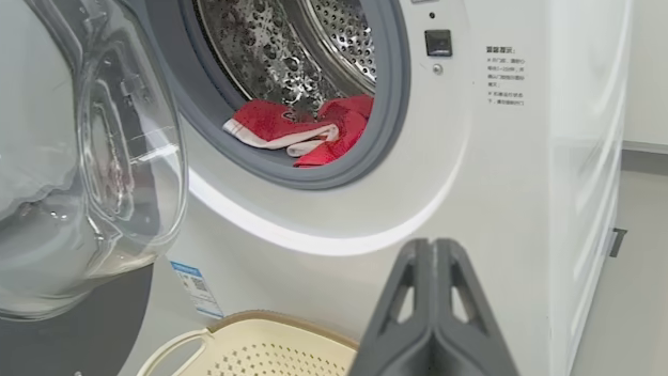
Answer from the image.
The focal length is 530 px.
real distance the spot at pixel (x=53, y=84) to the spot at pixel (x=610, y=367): 69.9 cm
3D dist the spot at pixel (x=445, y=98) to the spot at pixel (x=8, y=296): 35.9 cm
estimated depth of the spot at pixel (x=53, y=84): 43.2 cm
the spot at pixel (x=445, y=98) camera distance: 45.5 cm
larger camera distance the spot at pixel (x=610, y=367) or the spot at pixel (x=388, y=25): the spot at pixel (x=610, y=367)
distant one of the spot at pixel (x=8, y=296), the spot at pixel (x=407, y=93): the spot at pixel (x=407, y=93)
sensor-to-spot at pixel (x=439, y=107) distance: 46.4 cm
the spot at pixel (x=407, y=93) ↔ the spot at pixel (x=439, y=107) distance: 3.3 cm
